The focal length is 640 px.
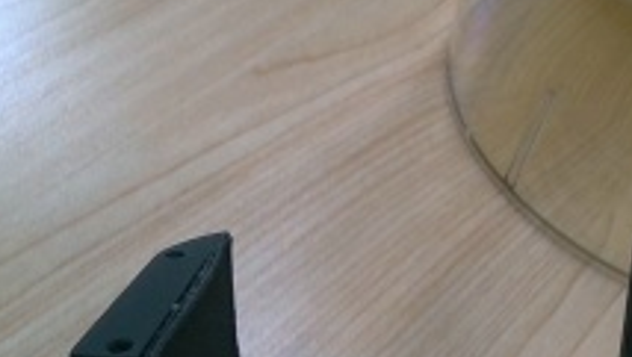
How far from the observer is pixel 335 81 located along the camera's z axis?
178 millimetres

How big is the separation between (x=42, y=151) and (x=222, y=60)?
5.2 cm

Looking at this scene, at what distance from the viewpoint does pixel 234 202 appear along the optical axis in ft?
0.490

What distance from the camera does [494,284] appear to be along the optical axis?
0.460ft

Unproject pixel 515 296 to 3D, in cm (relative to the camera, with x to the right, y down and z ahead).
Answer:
(4.5, 2.6, 13.9)

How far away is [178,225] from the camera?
0.473ft

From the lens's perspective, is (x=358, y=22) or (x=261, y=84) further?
(x=358, y=22)

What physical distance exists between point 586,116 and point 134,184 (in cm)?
12.3

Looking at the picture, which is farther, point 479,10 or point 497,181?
point 479,10

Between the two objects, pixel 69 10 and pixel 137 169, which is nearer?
pixel 137 169

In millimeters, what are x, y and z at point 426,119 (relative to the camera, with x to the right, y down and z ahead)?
(30, -16, 172)

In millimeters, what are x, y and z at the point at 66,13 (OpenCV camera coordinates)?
(-67, -44, 185)

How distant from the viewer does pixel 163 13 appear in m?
0.189

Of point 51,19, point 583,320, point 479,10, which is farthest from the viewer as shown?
point 479,10

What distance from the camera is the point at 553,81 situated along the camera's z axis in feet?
0.610

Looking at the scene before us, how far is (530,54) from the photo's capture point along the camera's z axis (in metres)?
0.193

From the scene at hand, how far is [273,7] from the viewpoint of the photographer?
0.641 feet

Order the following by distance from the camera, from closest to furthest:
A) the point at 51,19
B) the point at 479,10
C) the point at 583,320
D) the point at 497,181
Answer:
the point at 583,320 < the point at 497,181 < the point at 51,19 < the point at 479,10

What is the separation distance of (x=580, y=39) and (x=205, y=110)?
11.9cm

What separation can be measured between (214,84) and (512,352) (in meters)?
0.101

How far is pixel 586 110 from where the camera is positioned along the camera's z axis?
0.589 ft

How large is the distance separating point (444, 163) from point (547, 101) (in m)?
0.042
